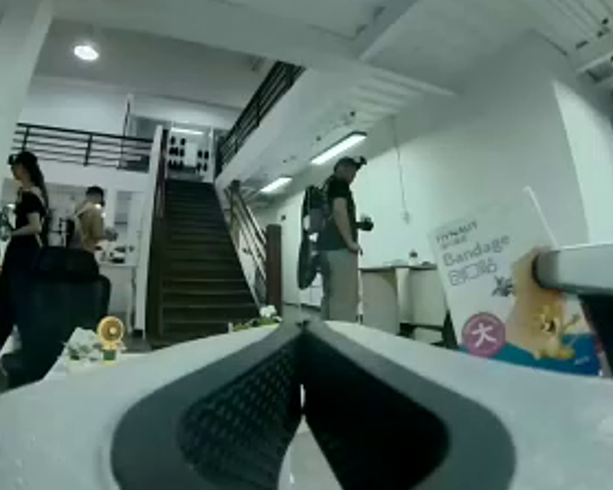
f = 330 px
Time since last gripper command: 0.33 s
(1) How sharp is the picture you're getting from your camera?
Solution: Somewhat blurry and grainy
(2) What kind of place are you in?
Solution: An indoor room with a staircase and an upper level
(3) Does the point at x=539, y=321 lie beyond 39cm of the camera? Yes or no?
Solution: no
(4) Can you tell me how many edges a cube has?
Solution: 12 edges
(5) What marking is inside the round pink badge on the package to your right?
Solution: It has a white Chinese character, 大, on it.
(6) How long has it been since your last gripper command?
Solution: 0.33 s
(7) If you measured from the camera, how much farther would the spot at x=400, y=266 be than the spot at x=499, y=23?
Solution: approx. 134cm
